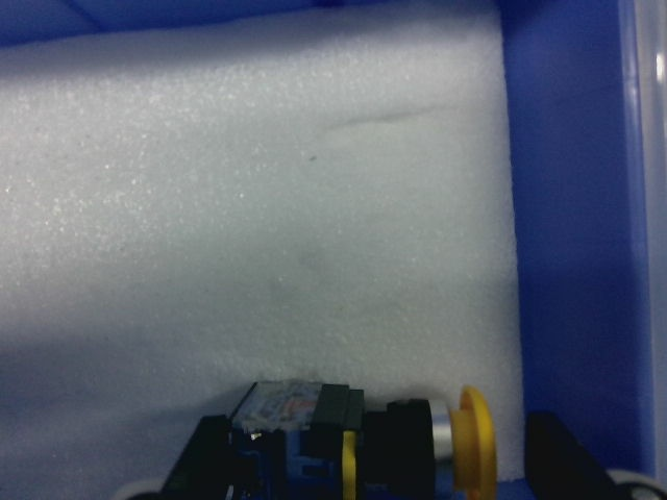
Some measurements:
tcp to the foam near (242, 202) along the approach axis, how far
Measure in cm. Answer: 1.5 cm
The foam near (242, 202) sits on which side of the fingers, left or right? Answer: left
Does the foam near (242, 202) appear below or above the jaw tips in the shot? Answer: above
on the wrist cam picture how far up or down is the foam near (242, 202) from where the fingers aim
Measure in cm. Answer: up: 7.3 cm
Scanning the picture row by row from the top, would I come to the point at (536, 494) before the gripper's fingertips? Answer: no
